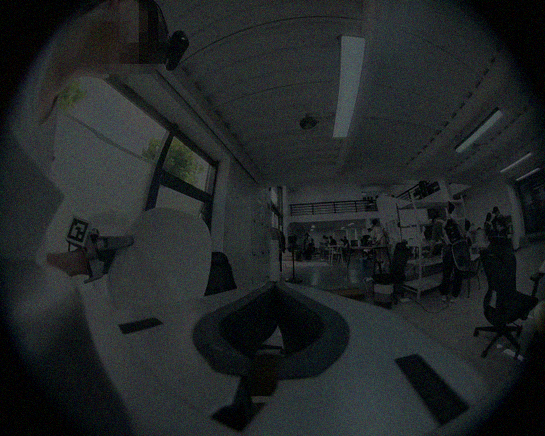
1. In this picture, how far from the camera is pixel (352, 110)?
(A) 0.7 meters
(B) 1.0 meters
B
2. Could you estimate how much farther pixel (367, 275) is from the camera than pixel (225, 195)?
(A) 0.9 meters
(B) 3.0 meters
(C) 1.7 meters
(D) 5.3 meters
A
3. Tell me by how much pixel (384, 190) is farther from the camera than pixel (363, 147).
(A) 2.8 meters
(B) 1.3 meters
A
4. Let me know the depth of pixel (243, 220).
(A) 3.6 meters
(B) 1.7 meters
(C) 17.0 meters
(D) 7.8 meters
B
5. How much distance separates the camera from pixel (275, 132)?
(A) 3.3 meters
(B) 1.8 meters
B
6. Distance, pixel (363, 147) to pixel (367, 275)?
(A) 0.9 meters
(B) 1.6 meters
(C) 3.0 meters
C
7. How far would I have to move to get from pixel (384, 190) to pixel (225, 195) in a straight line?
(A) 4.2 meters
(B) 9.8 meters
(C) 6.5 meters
C
